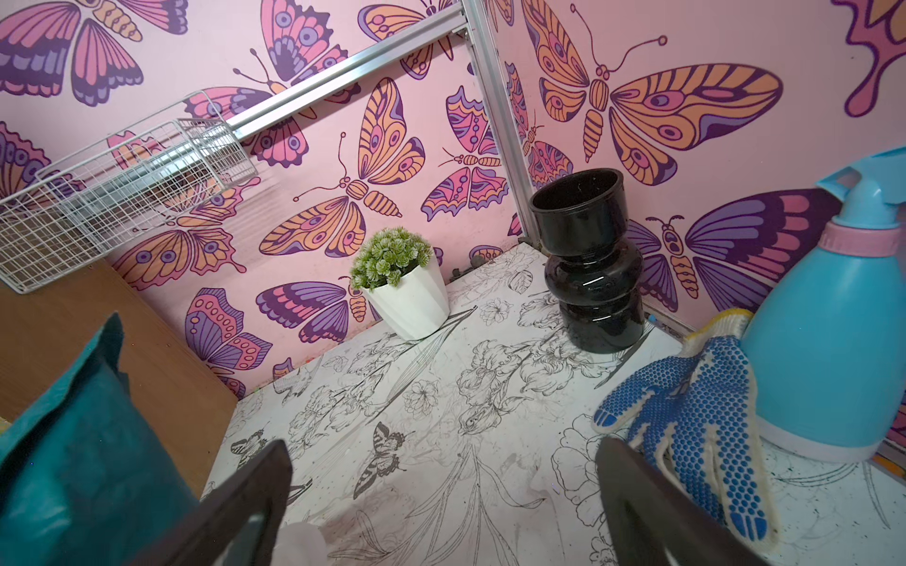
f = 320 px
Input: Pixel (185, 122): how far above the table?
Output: It's 43.4 cm up.
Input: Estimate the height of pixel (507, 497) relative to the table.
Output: It's 0.0 cm up.
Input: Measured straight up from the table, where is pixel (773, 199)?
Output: It's 14.0 cm up.
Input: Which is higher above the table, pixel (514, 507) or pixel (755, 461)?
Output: Pixel (755, 461) is higher.
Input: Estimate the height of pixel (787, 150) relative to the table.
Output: Its height is 17.8 cm.
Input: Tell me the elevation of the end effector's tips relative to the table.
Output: I'd estimate 22.5 cm.
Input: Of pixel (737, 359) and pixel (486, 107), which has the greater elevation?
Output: It's pixel (486, 107).
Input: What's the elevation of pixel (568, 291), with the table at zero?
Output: It's 8.8 cm up.
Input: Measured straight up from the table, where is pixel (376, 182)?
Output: It's 22.9 cm up.
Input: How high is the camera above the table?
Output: The camera is at 30.8 cm.
